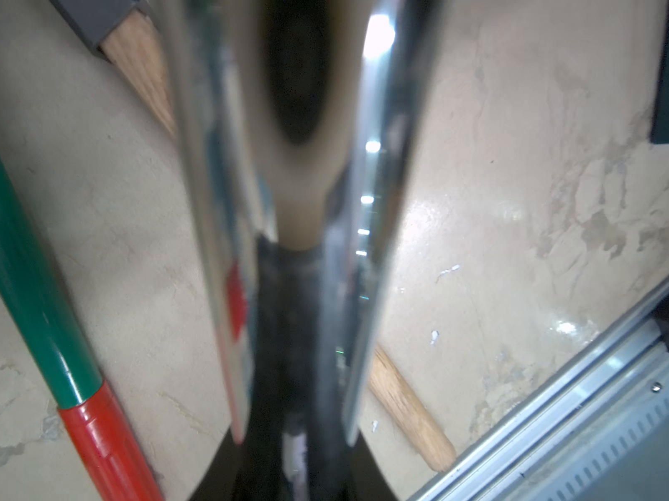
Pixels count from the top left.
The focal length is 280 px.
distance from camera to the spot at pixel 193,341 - 17.3 cm
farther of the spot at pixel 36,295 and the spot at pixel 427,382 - the spot at pixel 427,382
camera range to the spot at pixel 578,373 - 28.2 cm
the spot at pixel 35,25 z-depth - 11.6 cm
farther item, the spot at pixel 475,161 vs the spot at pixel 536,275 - the spot at pixel 536,275
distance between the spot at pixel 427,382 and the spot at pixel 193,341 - 18.1 cm
